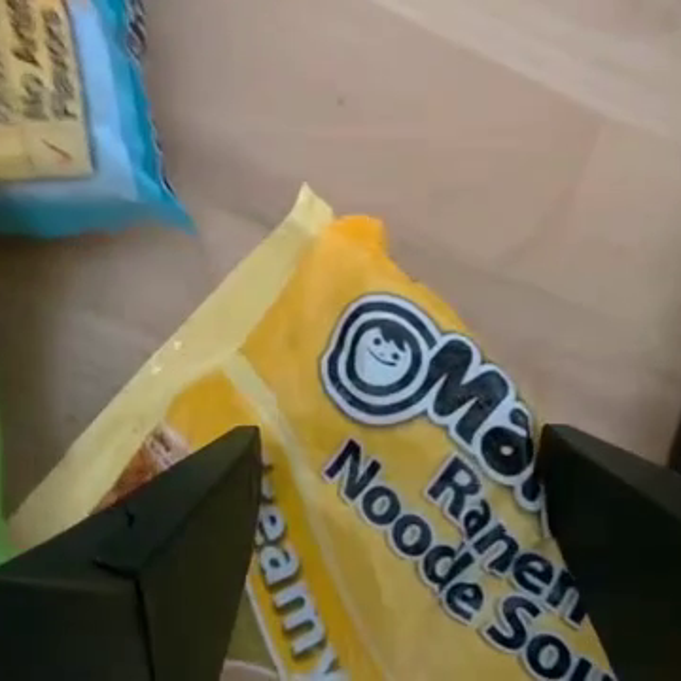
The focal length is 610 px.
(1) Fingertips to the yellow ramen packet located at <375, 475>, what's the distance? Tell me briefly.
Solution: Measured from the fingertips, the yellow ramen packet located at <375, 475> is 0.8 centimetres away.
